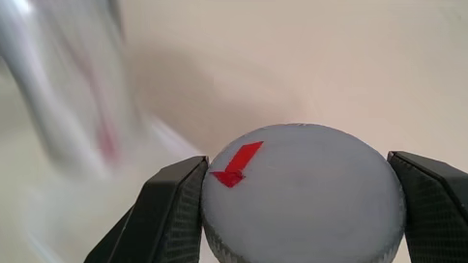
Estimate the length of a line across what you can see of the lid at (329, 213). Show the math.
Real span ≈ 4.6 cm
Opposite edges: (202, 213), (405, 213)
Apparent span = 405 - 202 = 203 px
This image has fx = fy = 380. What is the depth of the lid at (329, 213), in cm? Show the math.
Distance from the camera = focal length · real span / apparent span = 380 · 4.6 / 203 = 8.6 cm
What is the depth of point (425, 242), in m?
0.08
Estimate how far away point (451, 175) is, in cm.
7.6
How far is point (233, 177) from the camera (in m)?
0.09
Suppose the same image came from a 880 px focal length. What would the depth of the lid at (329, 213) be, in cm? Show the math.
Distance from the camera = focal length · real span / apparent span = 880 · 4.6 / 203 = 19.9 cm
